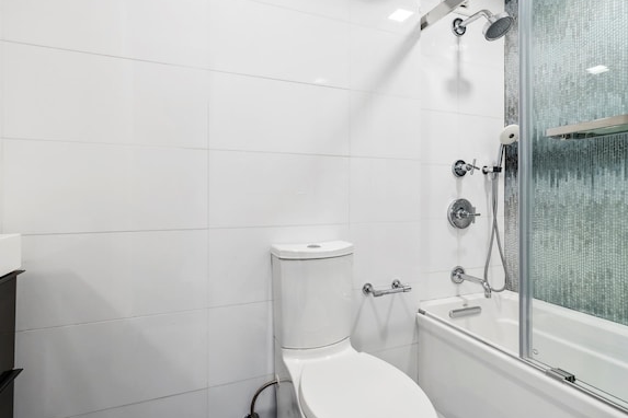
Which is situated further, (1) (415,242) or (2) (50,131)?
(1) (415,242)

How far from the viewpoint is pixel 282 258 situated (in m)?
1.26

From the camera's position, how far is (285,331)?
126 cm

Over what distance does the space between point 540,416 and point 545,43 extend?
4.11 feet

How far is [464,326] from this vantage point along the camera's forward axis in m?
1.73

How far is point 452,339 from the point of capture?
1447 millimetres

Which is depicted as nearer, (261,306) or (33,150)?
(33,150)

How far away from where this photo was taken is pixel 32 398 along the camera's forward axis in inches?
42.3

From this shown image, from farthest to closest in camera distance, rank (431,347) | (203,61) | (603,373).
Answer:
(431,347)
(203,61)
(603,373)

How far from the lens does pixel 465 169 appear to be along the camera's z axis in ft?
6.07

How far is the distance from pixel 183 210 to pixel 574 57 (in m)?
1.44

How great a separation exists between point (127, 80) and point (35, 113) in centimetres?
30

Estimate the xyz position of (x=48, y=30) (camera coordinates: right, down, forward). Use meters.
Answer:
(-0.86, -0.58, 1.06)

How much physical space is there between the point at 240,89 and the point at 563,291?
1369mm

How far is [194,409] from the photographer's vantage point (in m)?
1.26

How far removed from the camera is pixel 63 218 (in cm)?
109

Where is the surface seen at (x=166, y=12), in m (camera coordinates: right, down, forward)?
(-0.54, -0.72, 1.18)

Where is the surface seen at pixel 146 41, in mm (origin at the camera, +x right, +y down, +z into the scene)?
(-600, -603, 1163)

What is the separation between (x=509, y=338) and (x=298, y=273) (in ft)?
4.14

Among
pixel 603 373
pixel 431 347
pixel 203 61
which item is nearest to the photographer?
pixel 603 373

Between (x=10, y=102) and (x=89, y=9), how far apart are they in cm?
40

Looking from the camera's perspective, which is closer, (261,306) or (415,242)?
(261,306)

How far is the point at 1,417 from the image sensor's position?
959 mm
